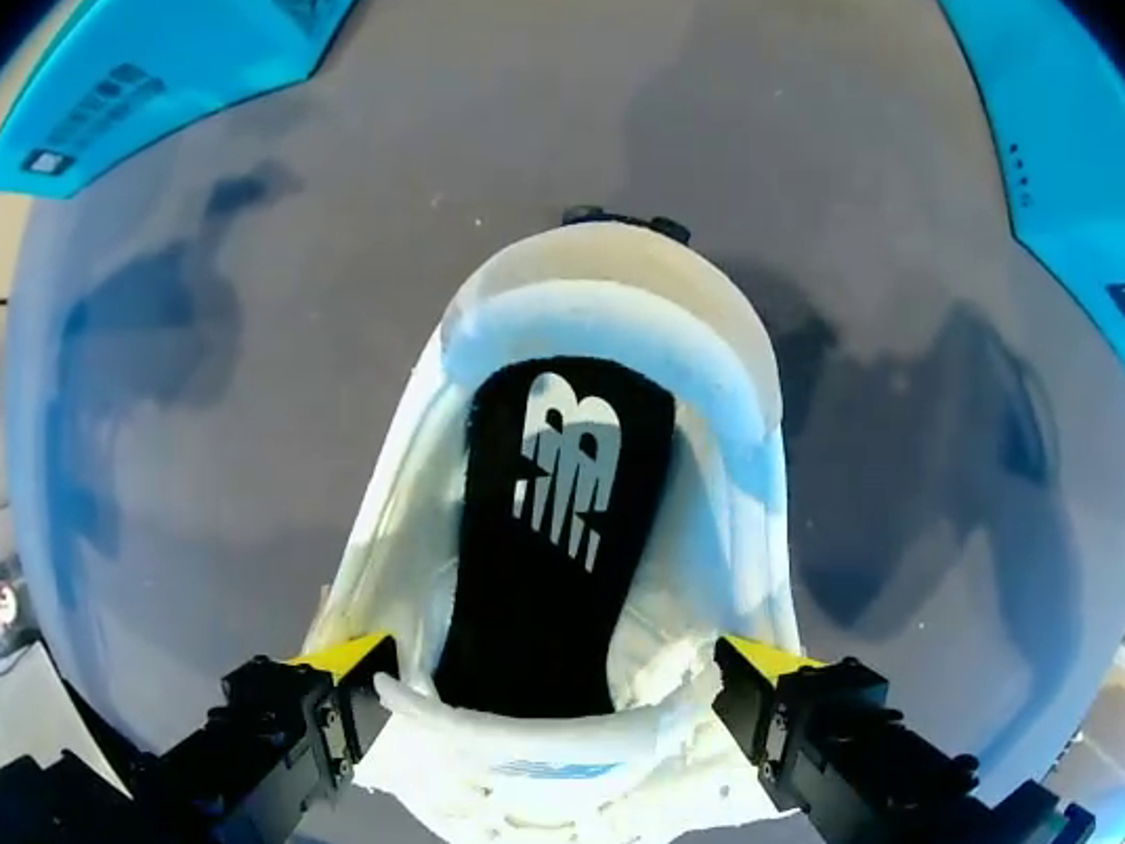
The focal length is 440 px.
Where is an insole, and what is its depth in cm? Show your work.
Location: (571, 431)
Endpoints: (461, 525), (644, 549)
Size in pixels = sqrt((644 - 461)^2 + (549 - 525)^2) = 185 px
Real size: about 5.7 cm
Depth = focal length * real size / size in pixels = 440 * 5.7 / 185 = 13.6 cm
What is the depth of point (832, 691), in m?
0.06
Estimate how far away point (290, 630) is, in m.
0.20
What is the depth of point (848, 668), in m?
0.07
